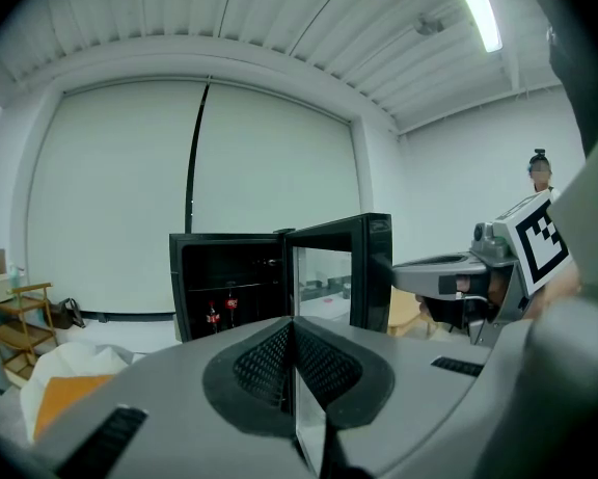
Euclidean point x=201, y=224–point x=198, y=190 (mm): 267
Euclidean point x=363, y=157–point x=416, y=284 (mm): 2021
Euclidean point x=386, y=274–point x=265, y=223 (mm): 1196
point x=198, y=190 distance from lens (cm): 103
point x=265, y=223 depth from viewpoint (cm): 128
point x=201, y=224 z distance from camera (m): 1.05
